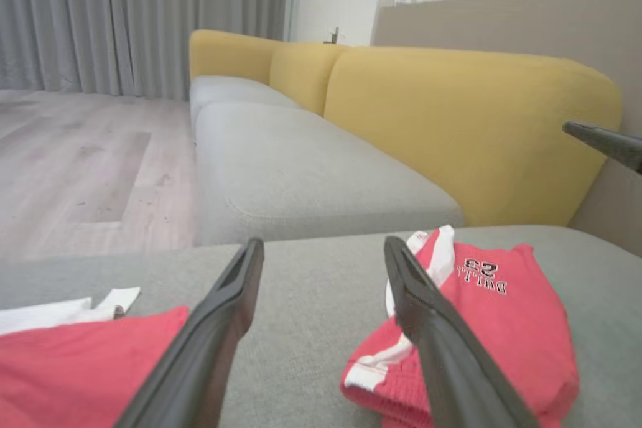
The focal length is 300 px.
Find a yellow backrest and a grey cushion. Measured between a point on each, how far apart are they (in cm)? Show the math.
Yellow backrest: pixel (463, 111), depth ≈ 76.2 cm
Grey cushion: pixel (297, 181), depth ≈ 61.1 cm
Gap across the image ≈ 45.4 cm
Depth gap = 76.2 - 61.1 = 15.1 cm
Total distance = √(gap across the image² + depth gap²) = √(45.4² + 15.1²) = 47.8 cm
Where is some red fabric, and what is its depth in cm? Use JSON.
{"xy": [34, 381], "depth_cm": 15.4}
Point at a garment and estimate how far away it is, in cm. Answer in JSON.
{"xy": [499, 291], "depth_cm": 31.1}
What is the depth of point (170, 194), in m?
1.236
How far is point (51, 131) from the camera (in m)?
1.675
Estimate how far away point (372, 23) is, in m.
1.628
